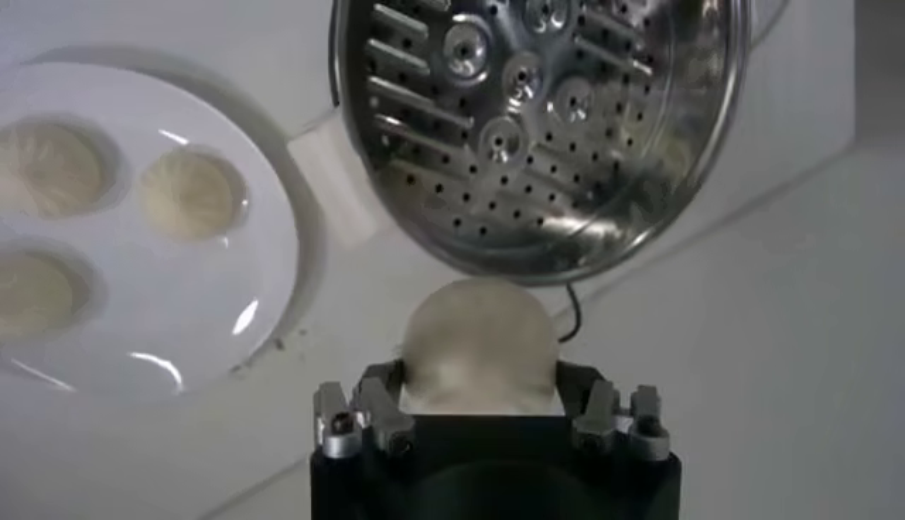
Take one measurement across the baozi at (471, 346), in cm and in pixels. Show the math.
Real span: about 7.9 cm
Opposite edges: (402, 346), (559, 346)
Span in the image = 559 - 402 = 157 px
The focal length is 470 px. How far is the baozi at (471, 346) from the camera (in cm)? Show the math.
Distance from the camera = focal length * real span / span in the image = 470 * 7.9 / 157 = 23.6 cm
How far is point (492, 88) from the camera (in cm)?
36.3
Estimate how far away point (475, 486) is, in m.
0.127
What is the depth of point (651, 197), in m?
0.376
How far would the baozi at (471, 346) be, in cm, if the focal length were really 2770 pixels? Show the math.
Distance from the camera = focal length * real span / span in the image = 2770 * 7.9 / 157 = 139.4 cm
